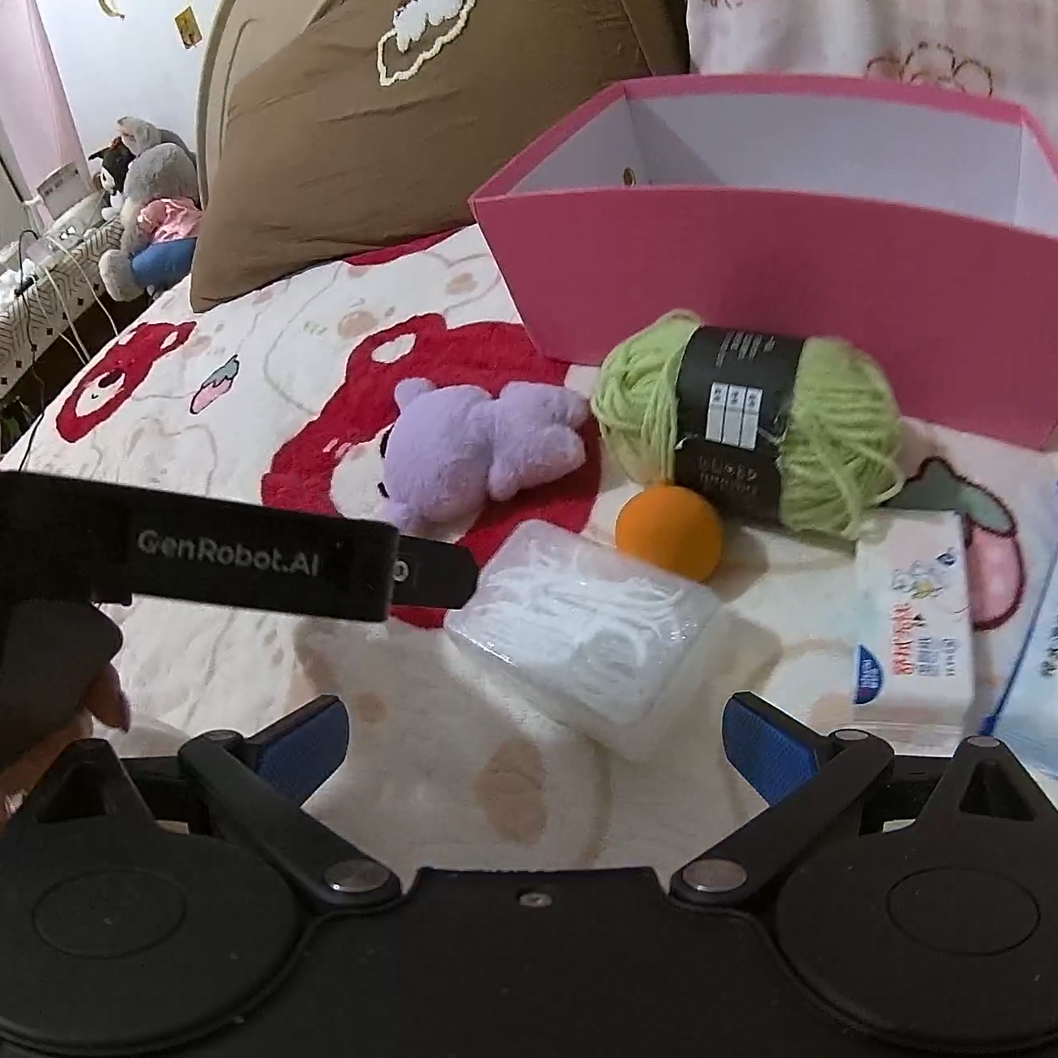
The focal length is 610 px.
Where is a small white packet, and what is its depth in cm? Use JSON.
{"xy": [915, 681], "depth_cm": 16.2}
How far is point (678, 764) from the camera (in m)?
0.192
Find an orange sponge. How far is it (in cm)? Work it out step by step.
Pixel: (666, 526)
Opposite edges: (623, 508), (722, 547)
Span in the image = √((722 − 623)² + (547 − 508)²) = 106 px
Actual span ≈ 4.1 cm
Depth = focal length × actual span / span in the image = 610 × 4.1 / 106 = 23.6 cm
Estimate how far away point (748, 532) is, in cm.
23.6
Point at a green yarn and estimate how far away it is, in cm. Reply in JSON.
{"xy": [838, 449], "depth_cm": 19.1}
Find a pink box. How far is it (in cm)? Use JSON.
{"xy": [911, 222], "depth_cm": 16.2}
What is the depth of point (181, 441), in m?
0.443
